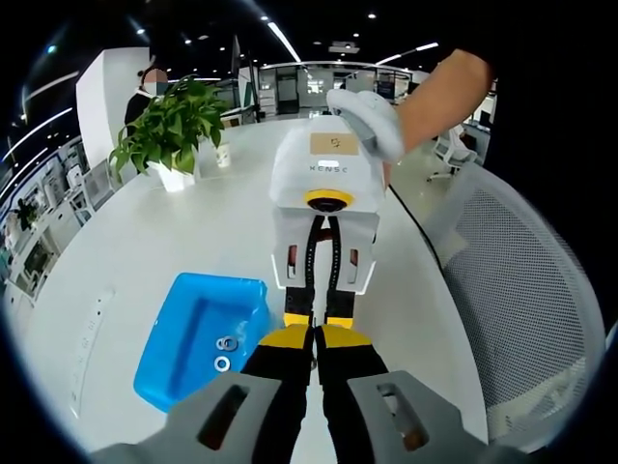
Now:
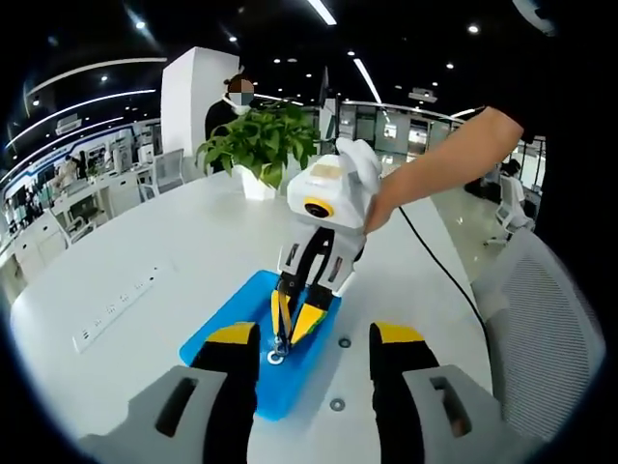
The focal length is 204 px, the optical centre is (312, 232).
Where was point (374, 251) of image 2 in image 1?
hidden
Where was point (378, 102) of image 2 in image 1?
[297, 62]
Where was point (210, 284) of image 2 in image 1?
[146, 300]
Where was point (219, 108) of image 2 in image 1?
[136, 103]
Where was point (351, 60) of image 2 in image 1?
[265, 25]
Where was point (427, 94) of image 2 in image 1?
[348, 46]
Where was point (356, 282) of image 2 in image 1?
hidden
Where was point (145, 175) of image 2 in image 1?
[79, 199]
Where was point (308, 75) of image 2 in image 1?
[221, 49]
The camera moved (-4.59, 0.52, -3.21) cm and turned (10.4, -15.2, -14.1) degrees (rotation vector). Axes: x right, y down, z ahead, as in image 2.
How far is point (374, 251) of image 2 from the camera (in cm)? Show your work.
Match in image 1: hidden, so can't triangulate
Depth ~ 41.7 cm
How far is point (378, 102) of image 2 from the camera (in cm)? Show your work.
Match in image 1: (297, 62)
Lens distortion: too large to triangulate
Depth ~ 472.7 cm
